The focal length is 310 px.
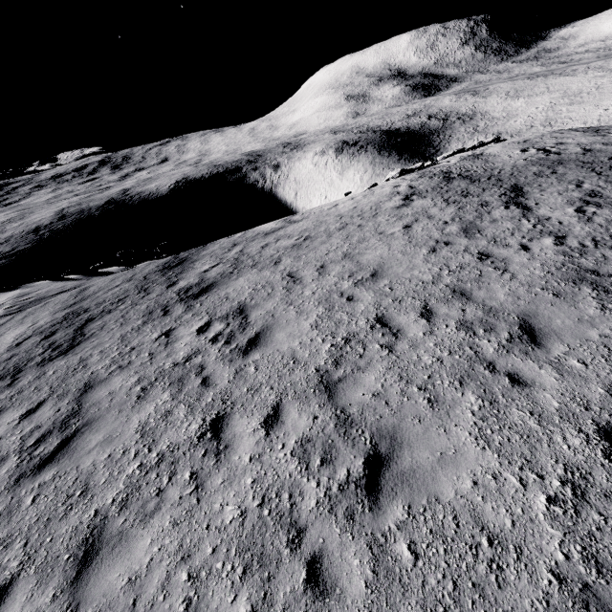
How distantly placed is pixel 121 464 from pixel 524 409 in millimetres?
6515

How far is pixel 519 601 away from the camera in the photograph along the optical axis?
115 inches

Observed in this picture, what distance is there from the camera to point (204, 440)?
527 cm

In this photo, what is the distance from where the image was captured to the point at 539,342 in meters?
5.57

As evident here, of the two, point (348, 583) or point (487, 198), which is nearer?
point (348, 583)

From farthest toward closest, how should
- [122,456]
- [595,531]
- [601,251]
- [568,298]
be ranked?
[601,251] > [568,298] > [122,456] > [595,531]

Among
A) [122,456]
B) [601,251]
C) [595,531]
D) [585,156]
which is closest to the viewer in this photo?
[595,531]

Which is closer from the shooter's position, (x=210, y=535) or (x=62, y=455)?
(x=210, y=535)

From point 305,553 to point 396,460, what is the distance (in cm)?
164

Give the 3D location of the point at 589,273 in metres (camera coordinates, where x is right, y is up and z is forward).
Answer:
(6.45, 0.73, 6.96)

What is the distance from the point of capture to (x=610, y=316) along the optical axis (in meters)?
5.76

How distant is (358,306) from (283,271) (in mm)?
3719

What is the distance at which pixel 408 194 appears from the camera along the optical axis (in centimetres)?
1541

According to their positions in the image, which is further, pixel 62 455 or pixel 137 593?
pixel 62 455

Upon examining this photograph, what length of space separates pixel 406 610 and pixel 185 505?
304 centimetres

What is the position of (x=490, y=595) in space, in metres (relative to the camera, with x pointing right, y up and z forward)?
(1.81, -2.85, 3.01)

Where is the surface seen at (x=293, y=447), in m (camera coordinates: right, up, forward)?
(-0.20, -2.22, 4.82)

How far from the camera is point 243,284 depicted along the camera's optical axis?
10.4 m

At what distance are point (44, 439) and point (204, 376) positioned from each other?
322 cm

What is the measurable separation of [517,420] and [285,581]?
3.74 m

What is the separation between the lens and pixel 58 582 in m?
3.88

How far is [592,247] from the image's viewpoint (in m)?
7.88

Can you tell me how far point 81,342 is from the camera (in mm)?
9195
